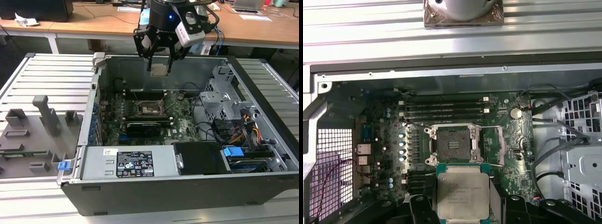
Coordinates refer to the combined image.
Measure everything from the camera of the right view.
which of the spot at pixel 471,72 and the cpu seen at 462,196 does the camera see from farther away The spot at pixel 471,72 is more distant.
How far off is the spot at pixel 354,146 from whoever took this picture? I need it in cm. I'd say 30.2 cm.
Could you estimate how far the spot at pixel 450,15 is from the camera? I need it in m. Depth: 0.352 m.
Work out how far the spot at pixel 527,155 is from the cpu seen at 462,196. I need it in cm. Best guess: 21.2 cm.
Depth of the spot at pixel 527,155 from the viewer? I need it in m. 0.326 m, roughly.
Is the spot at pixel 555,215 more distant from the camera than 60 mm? Yes.
